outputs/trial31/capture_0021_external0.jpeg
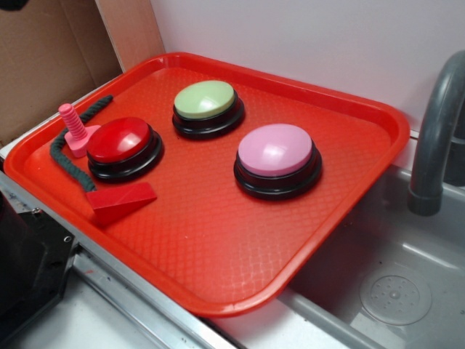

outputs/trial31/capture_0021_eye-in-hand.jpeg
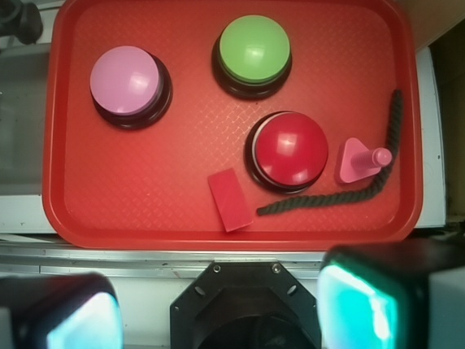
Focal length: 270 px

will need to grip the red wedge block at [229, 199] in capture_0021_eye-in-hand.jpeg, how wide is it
The estimated width of the red wedge block at [229, 199] in capture_0021_eye-in-hand.jpeg is 3.1 cm.
